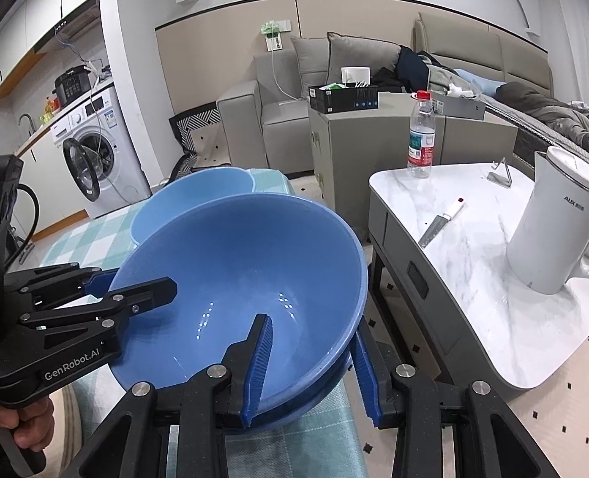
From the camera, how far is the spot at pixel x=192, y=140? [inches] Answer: 74.4 inches
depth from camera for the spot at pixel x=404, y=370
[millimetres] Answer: 72 millimetres
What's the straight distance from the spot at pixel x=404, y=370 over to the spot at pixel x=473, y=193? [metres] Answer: 0.645 metres
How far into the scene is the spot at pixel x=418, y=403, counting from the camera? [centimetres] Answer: 5.6 centimetres
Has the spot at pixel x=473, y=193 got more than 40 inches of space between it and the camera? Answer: no
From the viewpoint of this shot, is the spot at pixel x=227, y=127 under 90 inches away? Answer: yes
